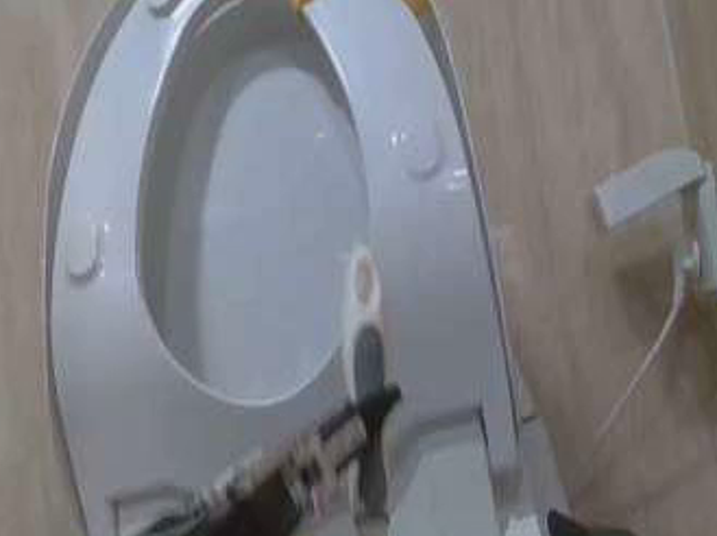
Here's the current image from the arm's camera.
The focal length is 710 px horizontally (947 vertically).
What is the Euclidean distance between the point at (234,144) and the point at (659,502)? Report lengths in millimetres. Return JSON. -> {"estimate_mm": 548}
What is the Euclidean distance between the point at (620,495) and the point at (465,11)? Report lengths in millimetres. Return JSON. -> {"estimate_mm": 486}
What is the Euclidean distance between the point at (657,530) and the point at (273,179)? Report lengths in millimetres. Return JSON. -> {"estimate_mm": 516}
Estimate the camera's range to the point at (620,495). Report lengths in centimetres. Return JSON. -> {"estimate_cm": 78.9}
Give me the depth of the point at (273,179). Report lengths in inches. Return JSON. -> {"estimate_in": 26.2}
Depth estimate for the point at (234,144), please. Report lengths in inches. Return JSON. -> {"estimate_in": 26.8}
